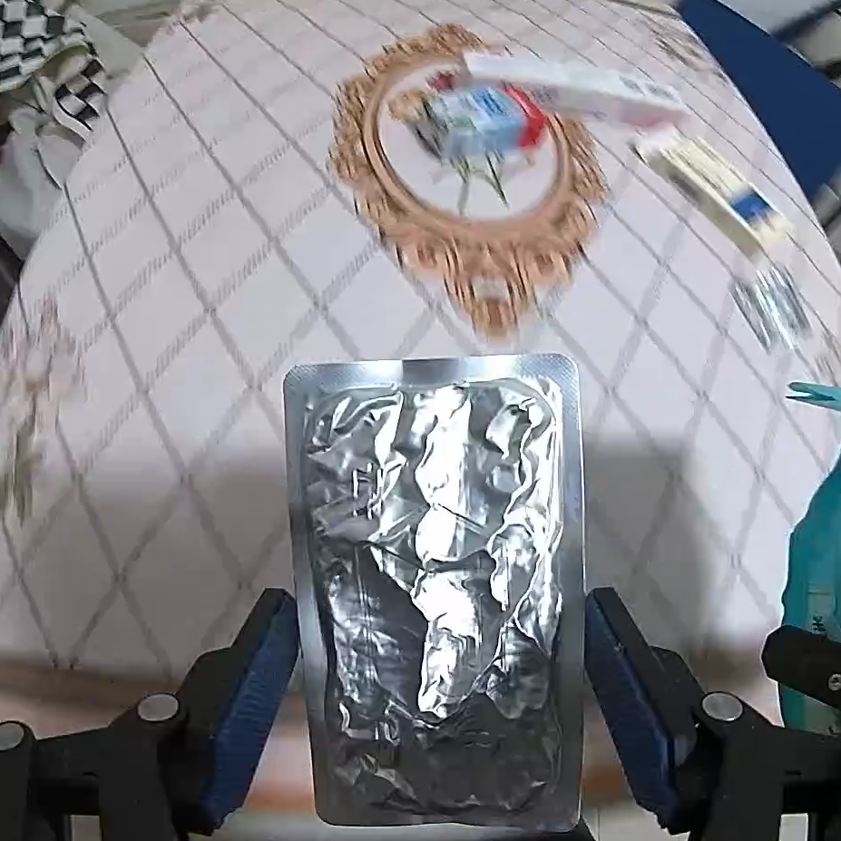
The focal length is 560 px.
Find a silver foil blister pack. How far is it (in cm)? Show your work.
Location: (435, 479)
Edge pixels: (298, 603), (582, 589)
Apparent size = sqrt((582 - 298)**2 + (603 - 589)**2) = 284 px
Physical size ~ 6.3 cm
Distance from the camera = focal length * physical size / apparent size = 560 * 6.3 / 284 = 12.4 cm
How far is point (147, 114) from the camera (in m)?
0.377
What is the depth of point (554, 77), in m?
0.414
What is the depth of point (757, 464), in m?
0.328
